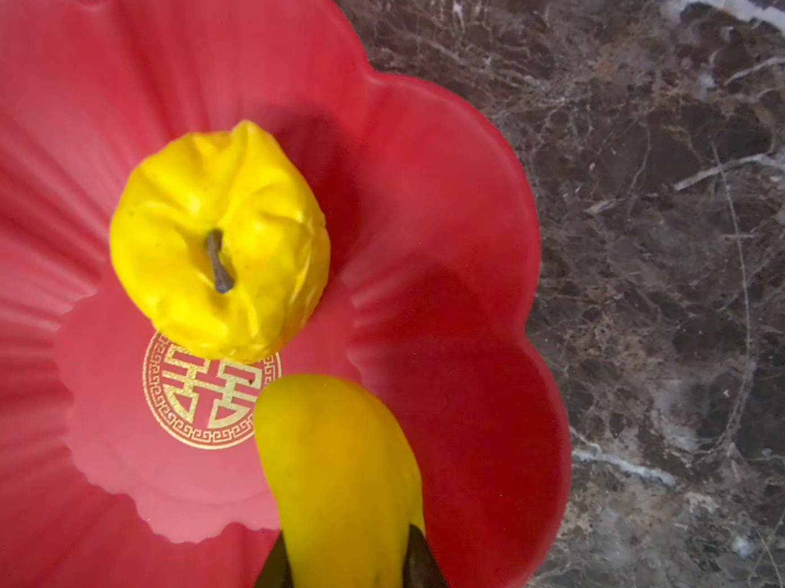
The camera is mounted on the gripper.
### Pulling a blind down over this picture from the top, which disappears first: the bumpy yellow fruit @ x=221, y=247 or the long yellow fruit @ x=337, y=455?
the bumpy yellow fruit

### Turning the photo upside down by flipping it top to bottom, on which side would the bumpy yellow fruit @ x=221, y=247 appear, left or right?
left

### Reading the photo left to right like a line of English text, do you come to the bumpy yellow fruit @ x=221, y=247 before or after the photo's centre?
before

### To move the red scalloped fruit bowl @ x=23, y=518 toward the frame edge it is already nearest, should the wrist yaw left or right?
right

